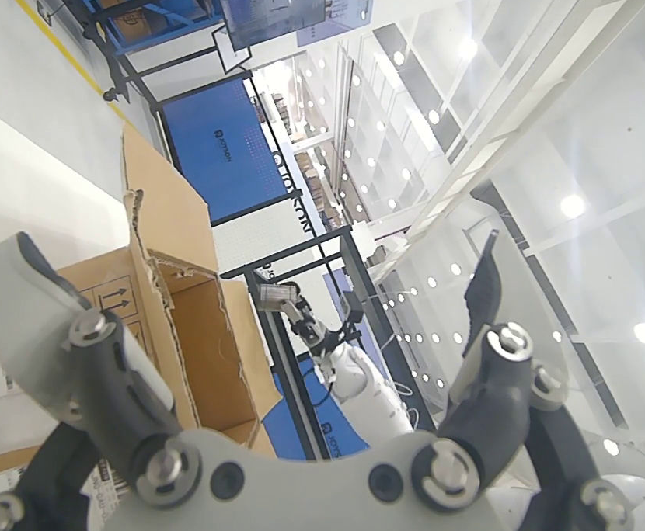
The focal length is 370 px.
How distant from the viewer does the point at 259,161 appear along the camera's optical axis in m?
3.592

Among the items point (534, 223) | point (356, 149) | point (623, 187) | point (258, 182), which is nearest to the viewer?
point (258, 182)

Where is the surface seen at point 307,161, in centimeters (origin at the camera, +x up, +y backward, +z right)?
(162.0, -569.5, -23.7)

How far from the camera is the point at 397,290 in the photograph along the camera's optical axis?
6667 mm

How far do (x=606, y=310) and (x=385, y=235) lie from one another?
3109mm

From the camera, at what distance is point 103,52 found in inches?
100.69

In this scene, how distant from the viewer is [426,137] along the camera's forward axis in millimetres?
5474

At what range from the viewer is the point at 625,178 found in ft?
13.899

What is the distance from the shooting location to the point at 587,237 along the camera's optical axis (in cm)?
472.2

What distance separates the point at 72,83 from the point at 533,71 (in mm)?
4686

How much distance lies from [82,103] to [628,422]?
655.9 centimetres

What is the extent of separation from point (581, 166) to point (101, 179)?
5.334m

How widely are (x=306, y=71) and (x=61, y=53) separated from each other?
3.771m

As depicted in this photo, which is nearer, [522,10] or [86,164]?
[86,164]

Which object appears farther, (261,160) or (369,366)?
(261,160)

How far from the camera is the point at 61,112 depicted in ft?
6.135

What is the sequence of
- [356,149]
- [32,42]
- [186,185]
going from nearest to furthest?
[186,185] < [32,42] < [356,149]

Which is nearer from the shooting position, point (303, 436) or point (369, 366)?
point (369, 366)

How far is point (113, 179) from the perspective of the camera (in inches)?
91.06

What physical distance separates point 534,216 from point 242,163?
4162 millimetres

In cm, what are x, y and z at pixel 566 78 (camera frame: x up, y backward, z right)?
(228.8, -431.0, 302.0)

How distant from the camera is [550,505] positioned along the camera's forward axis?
76 mm

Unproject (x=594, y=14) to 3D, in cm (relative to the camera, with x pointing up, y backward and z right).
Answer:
(277.8, -376.2, 306.2)
